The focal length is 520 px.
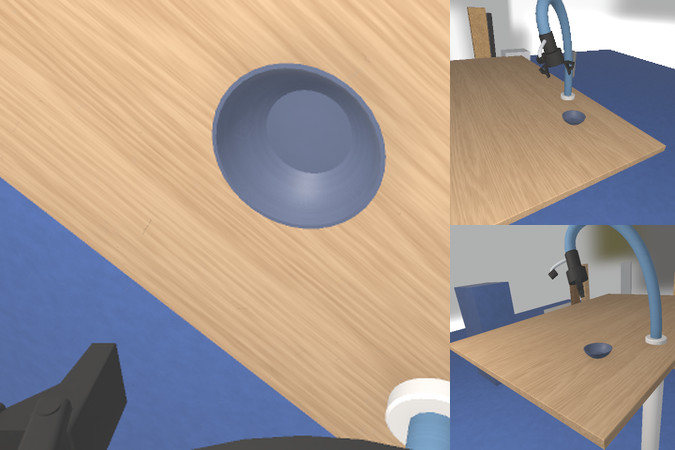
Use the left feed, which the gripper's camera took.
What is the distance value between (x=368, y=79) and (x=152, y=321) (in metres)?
1.71

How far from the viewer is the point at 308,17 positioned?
12.62 inches

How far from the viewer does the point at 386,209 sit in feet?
1.22

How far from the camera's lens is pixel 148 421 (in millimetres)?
2369

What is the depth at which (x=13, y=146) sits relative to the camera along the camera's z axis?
49.3 cm

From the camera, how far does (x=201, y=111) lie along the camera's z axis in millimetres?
391

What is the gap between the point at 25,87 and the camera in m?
0.45

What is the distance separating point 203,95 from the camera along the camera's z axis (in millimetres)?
383

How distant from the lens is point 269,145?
0.38 metres

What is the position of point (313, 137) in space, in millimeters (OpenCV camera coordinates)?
(62, -61, 360)

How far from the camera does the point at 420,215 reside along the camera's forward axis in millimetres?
363

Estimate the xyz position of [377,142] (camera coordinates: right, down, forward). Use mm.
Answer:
(94, -51, 315)

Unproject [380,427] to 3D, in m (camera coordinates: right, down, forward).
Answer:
(0.156, 0.204, 0.511)
